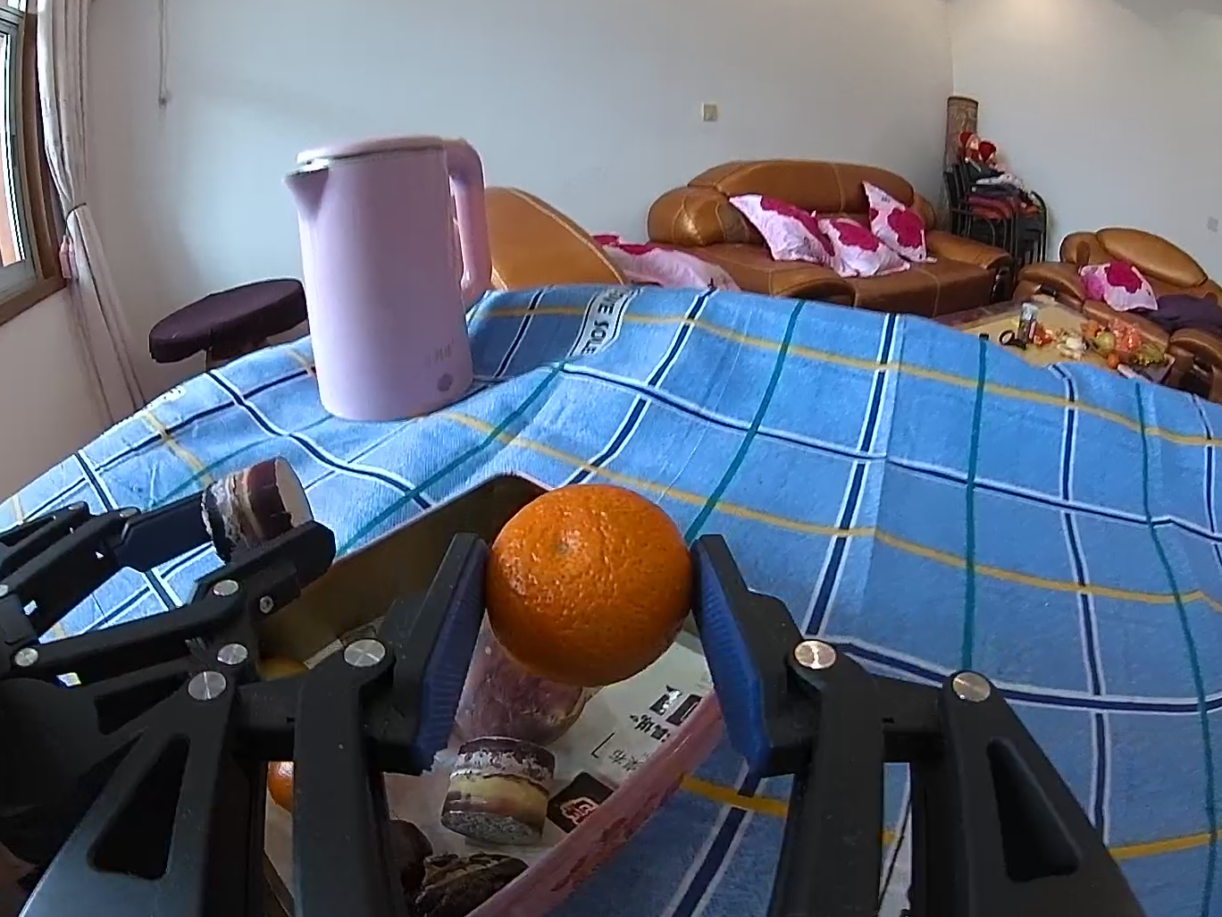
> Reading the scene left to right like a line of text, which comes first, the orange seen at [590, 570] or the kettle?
the kettle
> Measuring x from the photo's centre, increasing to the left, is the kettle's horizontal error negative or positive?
positive
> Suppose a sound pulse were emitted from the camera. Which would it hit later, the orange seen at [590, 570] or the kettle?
the kettle
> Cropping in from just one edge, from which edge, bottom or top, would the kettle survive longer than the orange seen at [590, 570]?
bottom
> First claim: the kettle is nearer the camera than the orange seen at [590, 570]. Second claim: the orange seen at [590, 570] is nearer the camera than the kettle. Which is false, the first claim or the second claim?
the first claim
